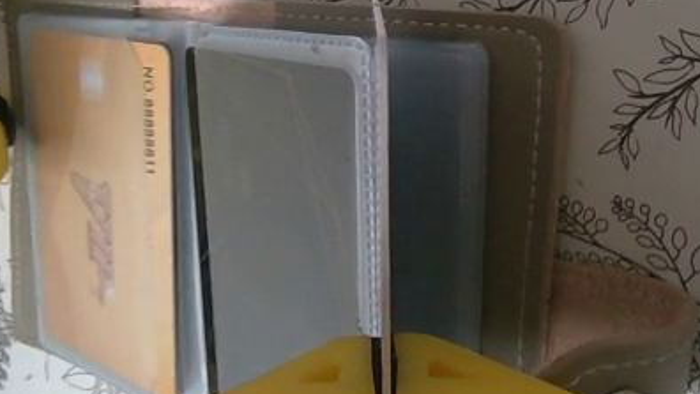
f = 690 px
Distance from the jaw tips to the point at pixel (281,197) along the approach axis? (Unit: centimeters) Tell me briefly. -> 4.1 centimeters.
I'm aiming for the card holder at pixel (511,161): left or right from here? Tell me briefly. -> Should be right.
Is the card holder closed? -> No, the card holder is open.
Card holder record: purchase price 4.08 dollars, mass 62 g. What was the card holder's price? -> The card holder's purchase price was 4.08 dollars.
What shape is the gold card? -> The gold card is rectangular with rounded corners.
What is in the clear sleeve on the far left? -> A gold VIP card.
